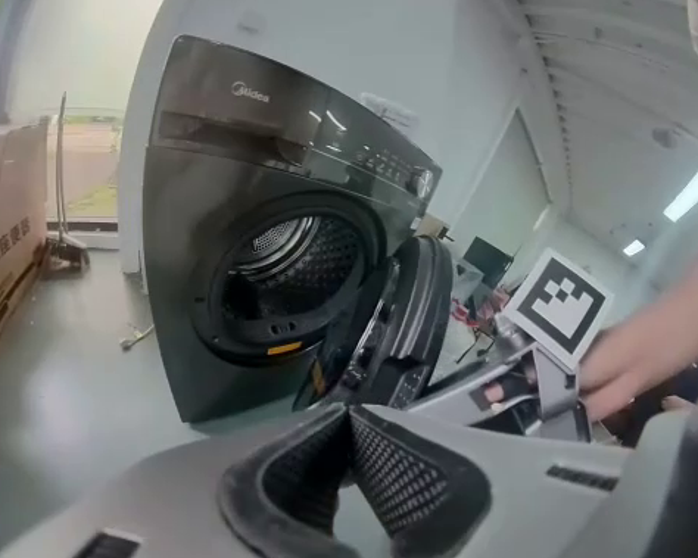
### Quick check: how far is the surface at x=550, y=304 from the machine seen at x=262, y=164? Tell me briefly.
approx 35.2 centimetres

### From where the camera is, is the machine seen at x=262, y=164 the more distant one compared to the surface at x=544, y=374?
Yes

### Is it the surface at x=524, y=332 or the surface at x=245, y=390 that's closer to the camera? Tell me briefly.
I'd say the surface at x=524, y=332.

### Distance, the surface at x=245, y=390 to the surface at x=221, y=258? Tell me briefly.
Roughly 45.2 centimetres.

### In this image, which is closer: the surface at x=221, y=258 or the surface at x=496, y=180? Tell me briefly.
The surface at x=221, y=258, it seems.

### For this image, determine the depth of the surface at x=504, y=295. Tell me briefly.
It's about 288.6 centimetres away.

